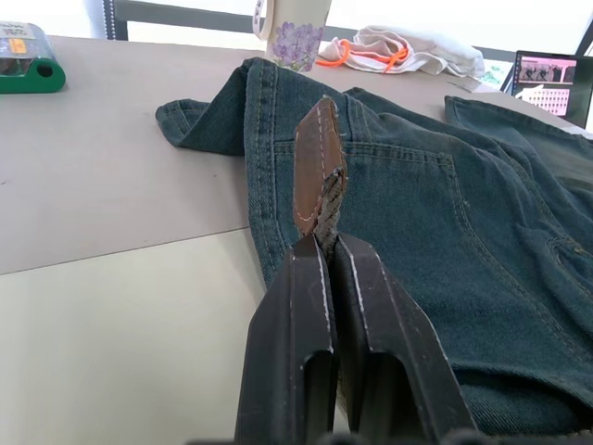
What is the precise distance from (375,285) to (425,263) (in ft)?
0.540

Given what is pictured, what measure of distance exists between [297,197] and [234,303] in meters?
0.089

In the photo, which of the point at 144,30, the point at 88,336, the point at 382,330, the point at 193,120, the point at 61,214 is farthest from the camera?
the point at 144,30

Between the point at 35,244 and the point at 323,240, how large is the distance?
16.6 cm

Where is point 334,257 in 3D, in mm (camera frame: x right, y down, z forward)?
(9, 8, 88)

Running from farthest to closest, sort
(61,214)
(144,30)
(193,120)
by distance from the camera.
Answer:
(144,30) → (193,120) → (61,214)

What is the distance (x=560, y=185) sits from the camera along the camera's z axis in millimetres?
333

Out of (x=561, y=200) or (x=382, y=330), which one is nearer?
(x=382, y=330)

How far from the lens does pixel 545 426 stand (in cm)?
14.6

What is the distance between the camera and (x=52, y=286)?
6.52 inches

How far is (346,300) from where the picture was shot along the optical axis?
2.78 inches

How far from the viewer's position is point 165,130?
28.5 cm

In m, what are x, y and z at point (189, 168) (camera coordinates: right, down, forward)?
(-0.078, -0.040, 0.265)

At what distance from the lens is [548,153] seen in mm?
443

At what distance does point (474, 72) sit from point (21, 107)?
2.379 feet

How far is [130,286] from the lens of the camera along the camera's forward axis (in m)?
0.175

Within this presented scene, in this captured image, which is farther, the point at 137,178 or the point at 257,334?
the point at 137,178

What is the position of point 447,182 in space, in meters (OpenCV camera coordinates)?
(0.113, -0.031, 0.275)

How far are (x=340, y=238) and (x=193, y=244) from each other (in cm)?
13.6

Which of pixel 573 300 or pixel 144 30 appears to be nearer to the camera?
pixel 573 300

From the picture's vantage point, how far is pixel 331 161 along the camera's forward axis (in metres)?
0.096

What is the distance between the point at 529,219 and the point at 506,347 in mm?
142

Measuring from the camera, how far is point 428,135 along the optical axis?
282mm
